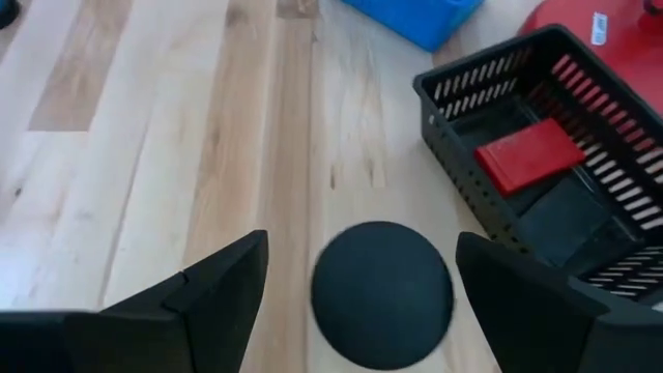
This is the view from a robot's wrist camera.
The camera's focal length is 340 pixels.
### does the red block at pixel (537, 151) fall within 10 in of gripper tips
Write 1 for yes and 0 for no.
1

